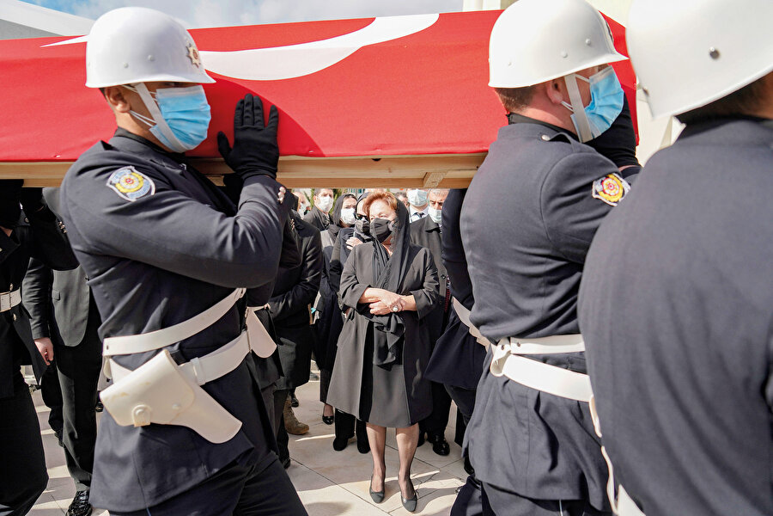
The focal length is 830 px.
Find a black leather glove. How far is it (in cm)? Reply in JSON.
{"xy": [252, 140], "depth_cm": 188.9}
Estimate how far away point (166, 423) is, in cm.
171.7
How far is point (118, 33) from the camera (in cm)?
178.8
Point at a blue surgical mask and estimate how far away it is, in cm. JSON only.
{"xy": [177, 116], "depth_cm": 181.7}
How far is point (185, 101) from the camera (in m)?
1.823
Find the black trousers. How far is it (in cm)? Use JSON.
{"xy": [80, 402], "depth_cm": 313.9}
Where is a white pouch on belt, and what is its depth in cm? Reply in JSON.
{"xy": [167, 402], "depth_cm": 169.1}
